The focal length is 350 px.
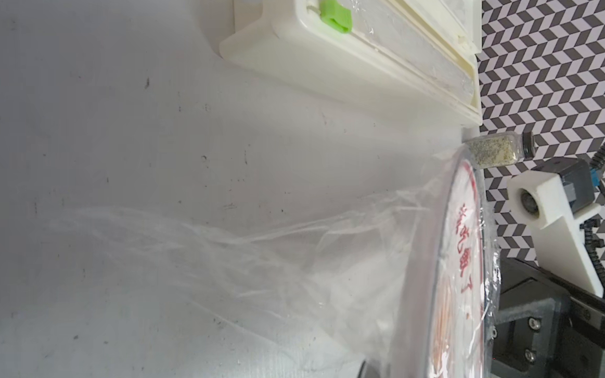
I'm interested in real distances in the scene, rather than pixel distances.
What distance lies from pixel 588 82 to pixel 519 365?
65.6 centimetres

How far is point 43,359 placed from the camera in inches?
6.88

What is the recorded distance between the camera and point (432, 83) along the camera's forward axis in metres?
0.312

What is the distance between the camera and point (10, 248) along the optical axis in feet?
0.552

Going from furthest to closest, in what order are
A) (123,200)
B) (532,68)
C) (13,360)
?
1. (532,68)
2. (123,200)
3. (13,360)

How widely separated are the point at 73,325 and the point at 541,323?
0.830 ft

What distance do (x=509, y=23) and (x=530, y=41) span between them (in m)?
0.061

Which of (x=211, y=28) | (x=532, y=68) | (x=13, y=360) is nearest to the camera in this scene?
(x=13, y=360)

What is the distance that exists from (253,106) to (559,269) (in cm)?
24.0

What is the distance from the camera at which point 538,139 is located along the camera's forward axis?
0.677 metres

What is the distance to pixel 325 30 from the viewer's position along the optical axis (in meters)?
0.196

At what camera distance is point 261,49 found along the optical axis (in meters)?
0.216

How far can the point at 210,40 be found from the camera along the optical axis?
0.244m

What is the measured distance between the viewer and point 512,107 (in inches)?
27.74

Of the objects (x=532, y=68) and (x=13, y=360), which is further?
(x=532, y=68)

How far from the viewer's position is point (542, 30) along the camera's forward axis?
0.645m

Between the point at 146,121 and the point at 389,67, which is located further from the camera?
the point at 389,67

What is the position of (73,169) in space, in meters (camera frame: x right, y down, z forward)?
(-0.107, -0.010, 0.186)

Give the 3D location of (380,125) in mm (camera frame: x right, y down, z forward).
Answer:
(96, -72, 406)

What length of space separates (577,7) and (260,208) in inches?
29.87

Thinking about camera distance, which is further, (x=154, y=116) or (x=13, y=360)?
(x=154, y=116)

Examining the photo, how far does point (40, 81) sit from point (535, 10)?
0.834 meters

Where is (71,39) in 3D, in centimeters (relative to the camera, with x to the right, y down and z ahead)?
(-11.2, -7.0, 18.6)
